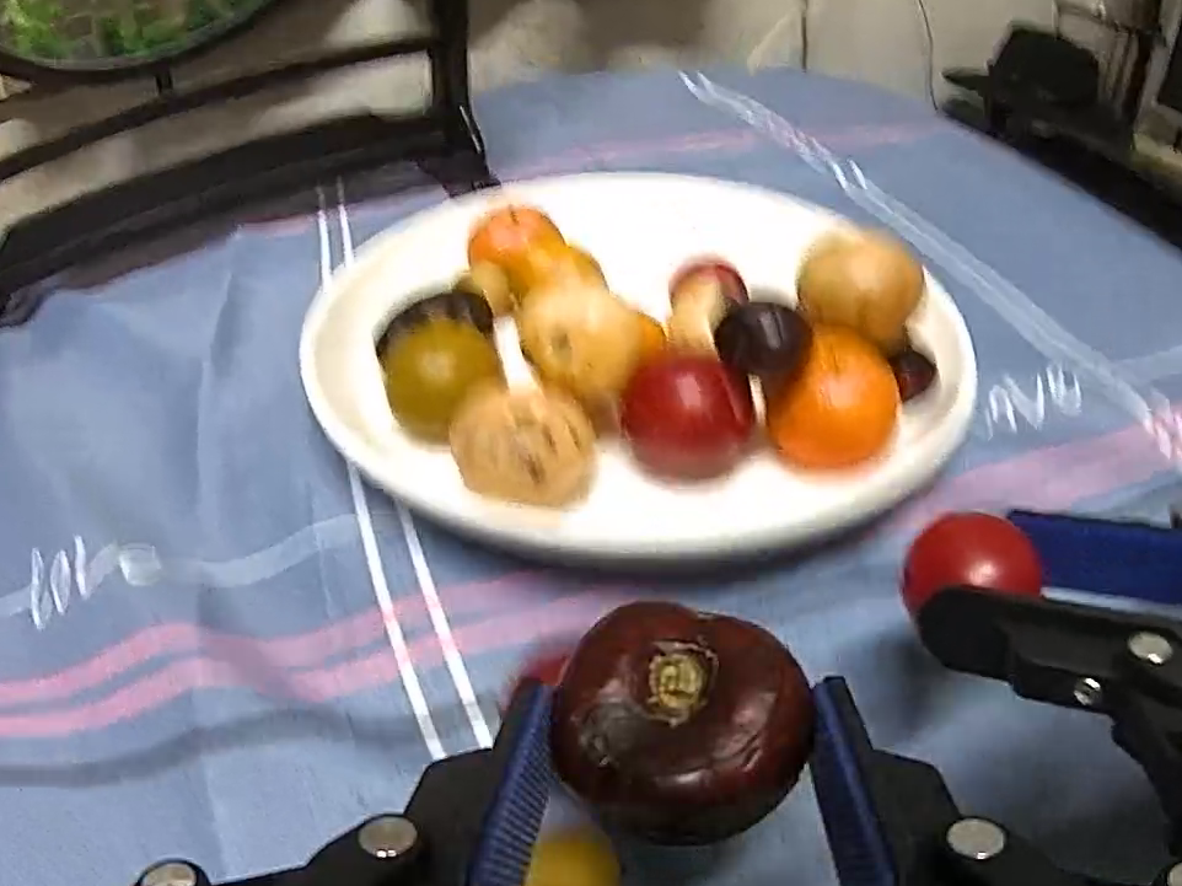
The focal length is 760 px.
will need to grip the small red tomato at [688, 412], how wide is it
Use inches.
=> Roughly 1.6 inches.
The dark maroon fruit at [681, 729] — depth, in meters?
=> About 0.106 meters.
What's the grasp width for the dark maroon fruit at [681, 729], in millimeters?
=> It measures about 40 millimeters.
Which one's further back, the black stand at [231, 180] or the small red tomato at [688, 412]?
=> The black stand is the farther one.
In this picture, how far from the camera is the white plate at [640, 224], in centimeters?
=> Roughly 36.0 centimeters.
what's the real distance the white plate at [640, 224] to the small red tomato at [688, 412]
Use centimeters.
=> Approximately 17.8 centimeters.
